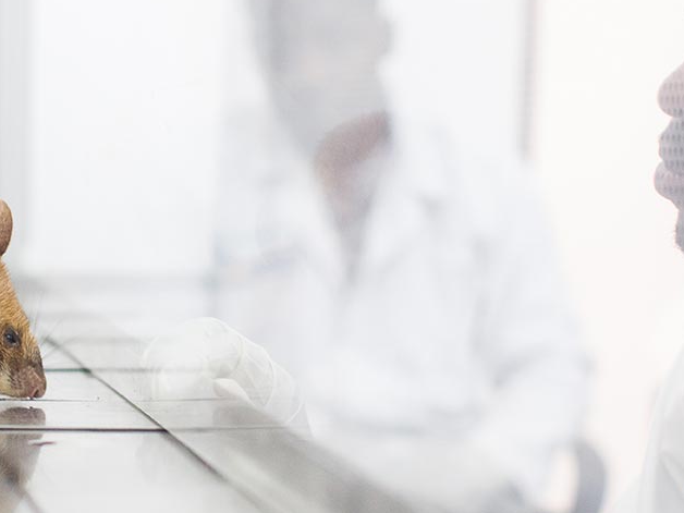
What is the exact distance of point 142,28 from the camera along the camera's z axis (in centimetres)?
289

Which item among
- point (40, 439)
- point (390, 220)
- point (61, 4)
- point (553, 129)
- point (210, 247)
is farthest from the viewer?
point (61, 4)

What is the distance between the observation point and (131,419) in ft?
7.02

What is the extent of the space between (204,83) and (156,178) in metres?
0.31

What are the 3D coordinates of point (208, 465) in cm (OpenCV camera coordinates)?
(-19, 29, 180)

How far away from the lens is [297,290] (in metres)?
1.98

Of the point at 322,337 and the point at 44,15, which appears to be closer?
the point at 322,337

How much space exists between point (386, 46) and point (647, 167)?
23.5 inches

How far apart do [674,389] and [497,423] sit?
0.30 m

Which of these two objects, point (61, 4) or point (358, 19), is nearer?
point (358, 19)

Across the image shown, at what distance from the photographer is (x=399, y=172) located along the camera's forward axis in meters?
1.51

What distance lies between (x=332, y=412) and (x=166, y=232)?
108 centimetres

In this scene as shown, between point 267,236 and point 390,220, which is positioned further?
point 267,236

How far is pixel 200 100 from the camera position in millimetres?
2445

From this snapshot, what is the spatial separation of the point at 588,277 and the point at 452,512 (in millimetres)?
405

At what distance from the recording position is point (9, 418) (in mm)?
2120

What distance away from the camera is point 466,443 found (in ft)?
4.18

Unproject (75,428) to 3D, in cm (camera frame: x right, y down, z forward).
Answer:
(-43, 28, 204)

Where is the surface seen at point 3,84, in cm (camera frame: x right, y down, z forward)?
(-109, -56, 417)

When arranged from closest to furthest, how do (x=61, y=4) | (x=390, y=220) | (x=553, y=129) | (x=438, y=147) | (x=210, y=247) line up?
(x=553, y=129) → (x=438, y=147) → (x=390, y=220) → (x=210, y=247) → (x=61, y=4)

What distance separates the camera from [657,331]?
0.86m

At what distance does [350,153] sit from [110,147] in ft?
4.68

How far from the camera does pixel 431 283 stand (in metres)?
1.49
